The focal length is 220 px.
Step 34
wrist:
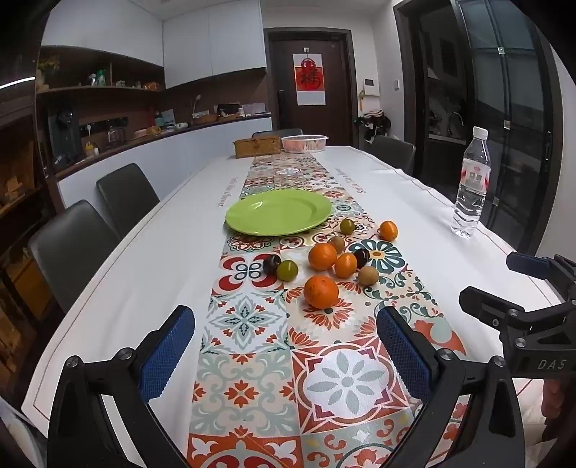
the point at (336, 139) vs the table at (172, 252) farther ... the point at (336, 139)
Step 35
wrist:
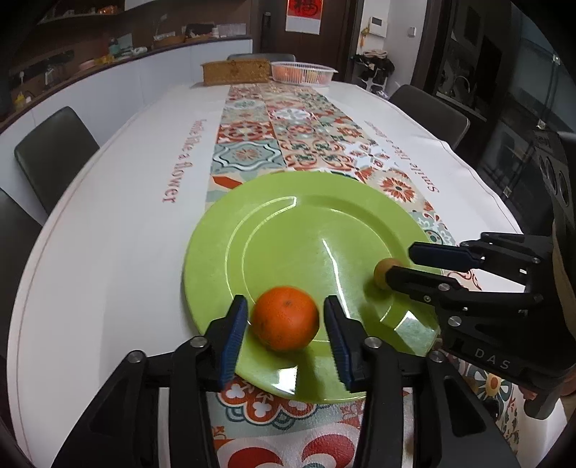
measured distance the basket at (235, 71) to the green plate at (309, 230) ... 78.2 centimetres
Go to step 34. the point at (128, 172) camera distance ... 96.8 centimetres
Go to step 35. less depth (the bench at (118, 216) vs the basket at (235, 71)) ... the bench
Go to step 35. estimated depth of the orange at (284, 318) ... 10.5 centimetres
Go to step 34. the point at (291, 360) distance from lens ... 19.9 centimetres
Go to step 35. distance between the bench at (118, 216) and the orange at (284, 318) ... 23.6 centimetres
